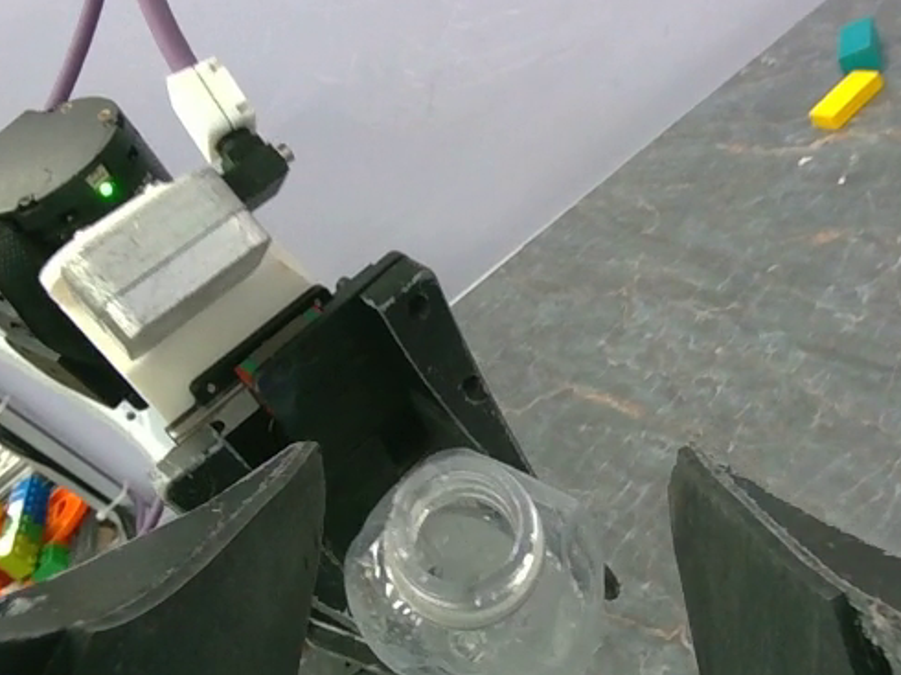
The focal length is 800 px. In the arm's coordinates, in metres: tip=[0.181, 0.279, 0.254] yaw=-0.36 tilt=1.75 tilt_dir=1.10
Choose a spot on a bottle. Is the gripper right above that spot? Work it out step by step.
Bottle: pixel (473, 561)
Spot straight below the gripper: (548, 512)
Offset right in the image ~ -0.015 m
Offset up in the image ~ -0.008 m
Image right, in the arm's axes = (cos(yaw), sin(yaw)) = (cos(-0.36), sin(-0.36)) = (0.936, -0.352)
Image up, in the arm's axes = (-sin(yaw), cos(yaw)) = (0.352, 0.936)
Move = offset right * image right + offset up * image up = -0.015 * (0.936, -0.352) + (-0.008) * (0.352, 0.936) = (-0.017, -0.002) m
New position = tip + move = (0.181, 0.279) + (-0.017, -0.002) = (0.164, 0.277) m
Distance to move = sqrt((-0.017)**2 + (-0.002)**2) = 0.017 m
Lined up (within 0.02 m)? 0.017 < 0.02, so yes
